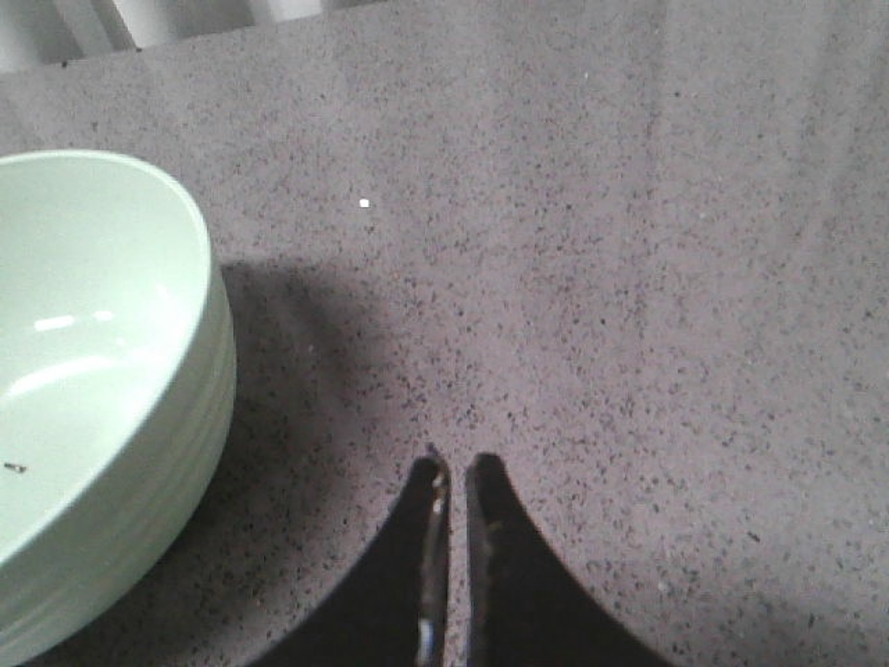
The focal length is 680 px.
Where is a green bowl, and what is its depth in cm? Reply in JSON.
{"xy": [118, 341], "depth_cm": 31.0}
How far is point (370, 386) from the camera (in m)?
0.290
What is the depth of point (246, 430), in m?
0.285
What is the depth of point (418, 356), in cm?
29.7
